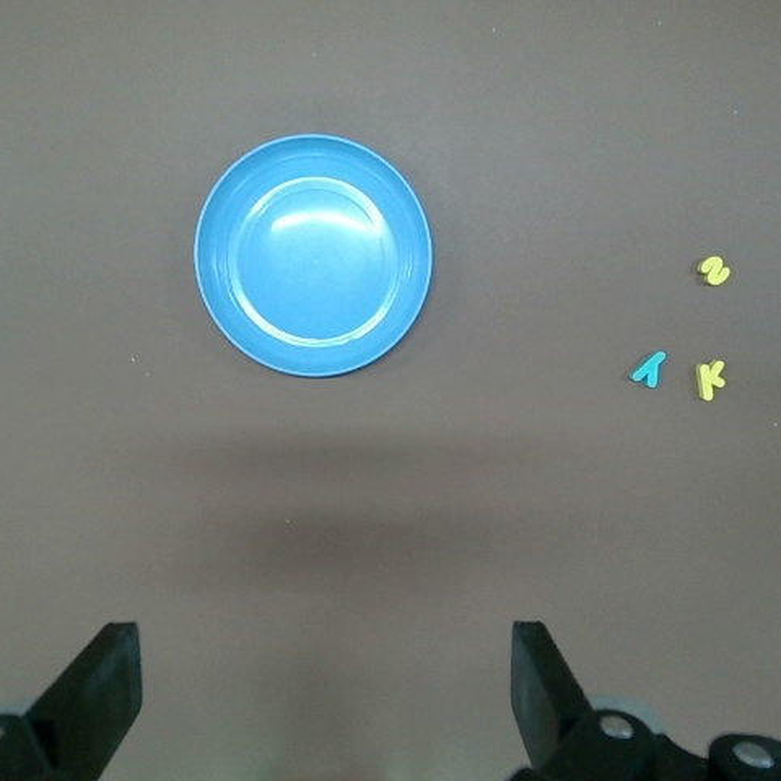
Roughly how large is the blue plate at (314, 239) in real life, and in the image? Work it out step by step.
Actual span ≈ 19.8 cm
Edge pixels: (228, 170), (398, 340)
Span in the image = √((398 − 228)² + (340 − 170)²) = 240 px
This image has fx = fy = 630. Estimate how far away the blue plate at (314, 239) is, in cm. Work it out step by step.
Distance from the camera = focal length × actual span / span in the image = 630 × 19.8 / 240 = 52.0 cm
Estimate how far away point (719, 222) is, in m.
0.541
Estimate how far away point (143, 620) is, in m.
0.600
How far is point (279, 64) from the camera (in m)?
0.521
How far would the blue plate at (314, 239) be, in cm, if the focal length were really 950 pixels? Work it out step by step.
Distance from the camera = focal length × actual span / span in the image = 950 × 19.8 / 240 = 78.4 cm
